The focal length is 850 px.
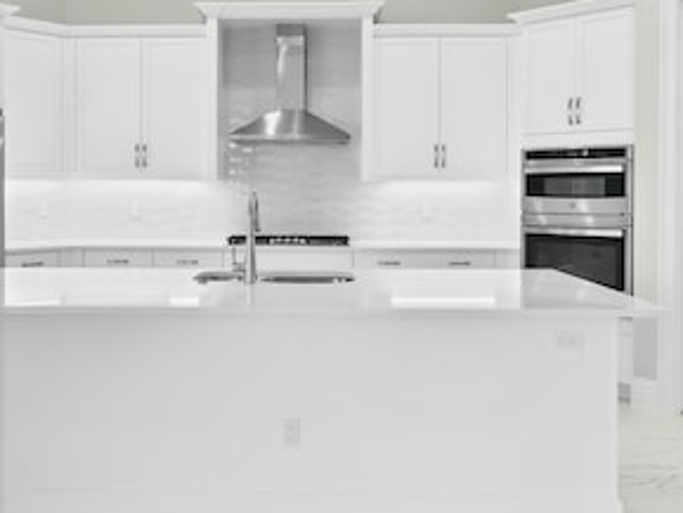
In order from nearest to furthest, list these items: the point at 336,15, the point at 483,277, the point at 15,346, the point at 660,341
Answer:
1. the point at 15,346
2. the point at 483,277
3. the point at 660,341
4. the point at 336,15

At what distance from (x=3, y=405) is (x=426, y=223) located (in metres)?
3.82

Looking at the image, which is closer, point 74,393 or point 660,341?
point 74,393

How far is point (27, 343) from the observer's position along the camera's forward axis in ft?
10.4

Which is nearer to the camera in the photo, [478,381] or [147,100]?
[478,381]

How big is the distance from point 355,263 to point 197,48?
6.26 ft

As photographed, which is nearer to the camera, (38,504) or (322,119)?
(38,504)

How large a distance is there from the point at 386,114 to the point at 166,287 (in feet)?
9.95

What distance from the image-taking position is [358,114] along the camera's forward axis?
251 inches

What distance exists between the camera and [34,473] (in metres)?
3.22

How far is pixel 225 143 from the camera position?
20.9ft

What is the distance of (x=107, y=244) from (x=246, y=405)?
3.03m

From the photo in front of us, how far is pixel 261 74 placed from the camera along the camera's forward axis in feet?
21.1

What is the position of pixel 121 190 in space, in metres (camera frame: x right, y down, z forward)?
(-1.69, -0.51, 6.38)

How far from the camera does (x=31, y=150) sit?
572cm

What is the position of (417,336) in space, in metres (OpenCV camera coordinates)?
(0.28, 0.29, 3.22)

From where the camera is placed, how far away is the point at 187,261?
19.5ft

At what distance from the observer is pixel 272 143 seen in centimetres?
623

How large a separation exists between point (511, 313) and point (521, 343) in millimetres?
296

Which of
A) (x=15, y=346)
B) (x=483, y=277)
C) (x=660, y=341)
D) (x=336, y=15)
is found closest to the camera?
(x=15, y=346)

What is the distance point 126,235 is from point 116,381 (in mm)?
3378

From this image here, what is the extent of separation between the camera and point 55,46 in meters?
5.84

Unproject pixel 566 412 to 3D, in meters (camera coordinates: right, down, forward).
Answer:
(0.83, 0.57, 3.26)
